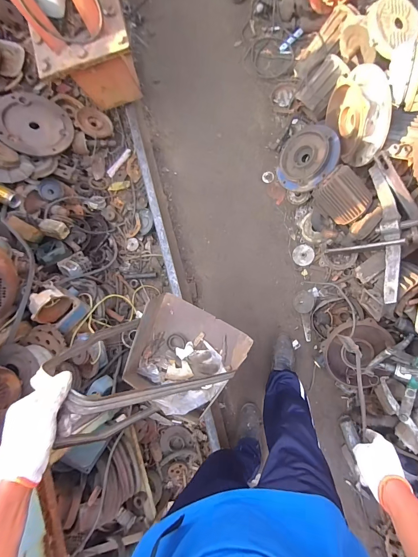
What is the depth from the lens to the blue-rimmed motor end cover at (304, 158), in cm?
124.4
